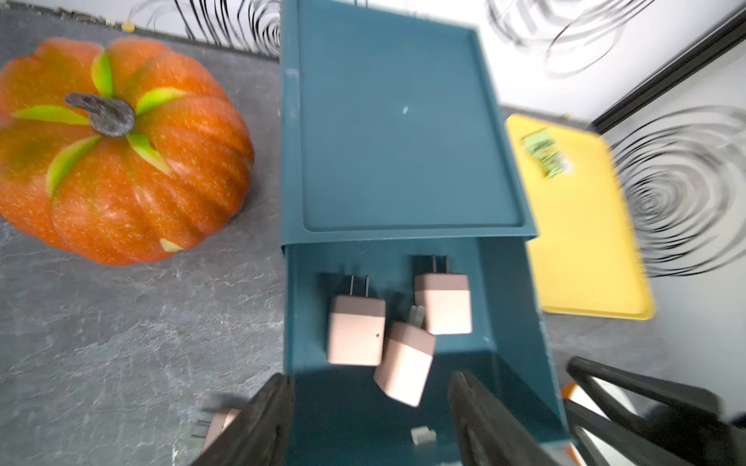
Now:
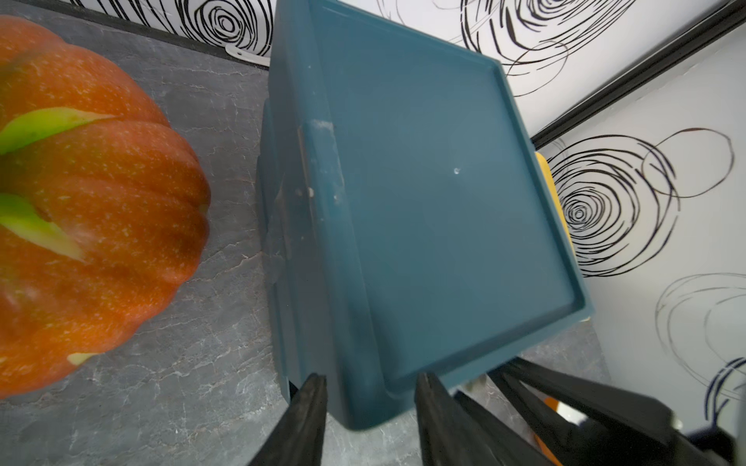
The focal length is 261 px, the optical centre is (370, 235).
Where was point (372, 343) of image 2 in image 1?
[299, 197]
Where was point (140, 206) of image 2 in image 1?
[203, 147]
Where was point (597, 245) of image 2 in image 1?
[671, 239]
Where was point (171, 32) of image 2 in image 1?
[246, 49]
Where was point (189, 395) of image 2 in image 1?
[232, 299]
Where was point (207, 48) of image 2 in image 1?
[269, 58]
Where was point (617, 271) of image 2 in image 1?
[697, 270]
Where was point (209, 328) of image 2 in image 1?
[250, 256]
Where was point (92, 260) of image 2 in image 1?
[174, 176]
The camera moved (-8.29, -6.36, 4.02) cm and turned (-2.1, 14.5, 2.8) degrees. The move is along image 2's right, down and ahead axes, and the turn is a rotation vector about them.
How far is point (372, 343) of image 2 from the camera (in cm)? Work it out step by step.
Match in image 1: (299, 197)
Lens distortion: small
Corrected for the turn = (299, 197) rotated by (2.1, -14.5, -2.8) degrees = (218, 188)
Parallax in y = 188 - 343 = -155 px
Pixels from centre = 188 - 235 = -47 px
Depth = (focal length · move down - pixels from centre · move ahead) / parallax = (261 · (-6.36) - (-47) · 4.02) / (-155) = (-1659.96 - (-188.94)) / (-155) = -1471.02 / (-155) = 9.5 cm
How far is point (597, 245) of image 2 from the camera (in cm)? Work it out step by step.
Match in image 1: (671, 239)
Lens distortion: small
Corrected for the turn = (671, 239) rotated by (2.1, -14.5, -2.8) degrees = (550, 219)
Parallax in x = 550 - 597 = -47 px
Pixels from centre = 550 - 370 = 180 px
Depth = (focal length · move right - pixels from centre · move ahead) / parallax = (261 · (-8.29) - 180 · 4.02) / (-47) = (-2163.69 - 723.6) / (-47) = -2887.29 / (-47) = 61.4 cm
